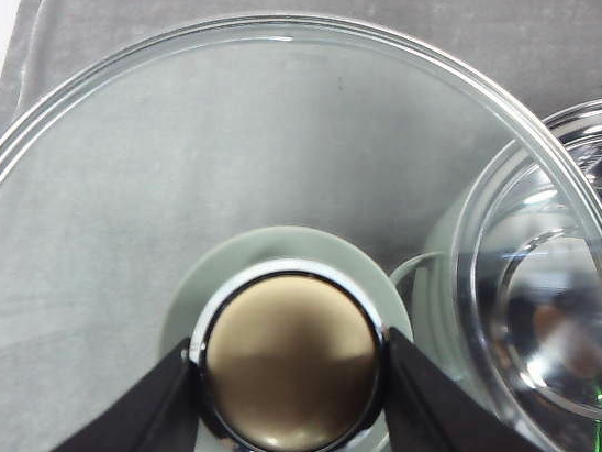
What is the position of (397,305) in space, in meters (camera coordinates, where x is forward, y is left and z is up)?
(0.136, -0.026, -0.022)

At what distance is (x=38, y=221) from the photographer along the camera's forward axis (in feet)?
1.537

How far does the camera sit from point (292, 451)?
0.107 metres

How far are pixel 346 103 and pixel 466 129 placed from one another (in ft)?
0.375

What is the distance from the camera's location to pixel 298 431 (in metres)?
0.107

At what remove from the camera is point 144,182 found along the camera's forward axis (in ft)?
1.554

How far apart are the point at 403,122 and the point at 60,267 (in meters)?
0.341

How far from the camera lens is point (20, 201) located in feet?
1.563

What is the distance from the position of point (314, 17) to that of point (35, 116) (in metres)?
0.100

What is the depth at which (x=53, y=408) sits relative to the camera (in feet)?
1.351

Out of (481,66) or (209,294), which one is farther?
(481,66)

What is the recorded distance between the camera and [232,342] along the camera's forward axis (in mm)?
109

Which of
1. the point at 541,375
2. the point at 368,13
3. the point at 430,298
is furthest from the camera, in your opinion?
the point at 368,13

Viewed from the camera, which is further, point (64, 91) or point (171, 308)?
point (64, 91)

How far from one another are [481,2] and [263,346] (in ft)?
1.648

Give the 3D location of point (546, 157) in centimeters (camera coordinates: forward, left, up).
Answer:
(18.0, -8.8, 2.4)

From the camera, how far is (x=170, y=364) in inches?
4.15

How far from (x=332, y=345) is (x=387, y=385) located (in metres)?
0.014

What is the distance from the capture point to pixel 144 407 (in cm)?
8.8

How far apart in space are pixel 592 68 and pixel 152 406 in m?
0.513

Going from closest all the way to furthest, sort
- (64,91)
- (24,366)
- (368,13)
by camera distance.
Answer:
(64,91)
(24,366)
(368,13)

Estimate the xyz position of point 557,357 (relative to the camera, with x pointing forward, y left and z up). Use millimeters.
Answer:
(327, -167, -86)
